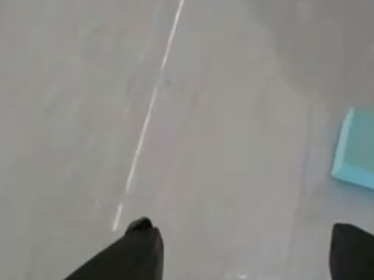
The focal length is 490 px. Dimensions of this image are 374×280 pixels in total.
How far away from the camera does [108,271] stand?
8.0 centimetres

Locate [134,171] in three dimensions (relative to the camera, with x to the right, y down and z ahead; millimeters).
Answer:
(-22, 14, 209)

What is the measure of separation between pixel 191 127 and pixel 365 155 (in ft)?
0.245

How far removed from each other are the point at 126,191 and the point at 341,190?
0.091 m

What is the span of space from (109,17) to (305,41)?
0.095m

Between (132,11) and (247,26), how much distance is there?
0.186 ft

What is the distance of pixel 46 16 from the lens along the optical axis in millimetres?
241

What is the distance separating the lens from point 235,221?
20.1 centimetres

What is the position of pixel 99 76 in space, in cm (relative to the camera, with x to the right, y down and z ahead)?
(-4.0, -2.9, 22.8)

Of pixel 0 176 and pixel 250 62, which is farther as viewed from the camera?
pixel 250 62

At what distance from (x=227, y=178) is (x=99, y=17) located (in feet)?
0.333

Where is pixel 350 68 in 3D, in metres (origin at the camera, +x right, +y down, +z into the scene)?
(0.078, -0.034, 0.232)

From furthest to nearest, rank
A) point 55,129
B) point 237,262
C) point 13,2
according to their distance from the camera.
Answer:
1. point 13,2
2. point 55,129
3. point 237,262

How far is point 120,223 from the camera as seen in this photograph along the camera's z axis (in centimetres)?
20.0

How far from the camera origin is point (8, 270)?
19.2 cm

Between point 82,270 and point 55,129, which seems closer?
point 82,270

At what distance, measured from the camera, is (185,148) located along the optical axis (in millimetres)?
214

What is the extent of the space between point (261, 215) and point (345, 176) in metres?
0.039

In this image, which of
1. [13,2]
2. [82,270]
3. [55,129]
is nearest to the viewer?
[82,270]

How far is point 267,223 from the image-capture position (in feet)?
0.660

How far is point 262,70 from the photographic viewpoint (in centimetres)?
23.1

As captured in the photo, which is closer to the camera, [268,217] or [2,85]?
[268,217]

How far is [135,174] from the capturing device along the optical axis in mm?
209
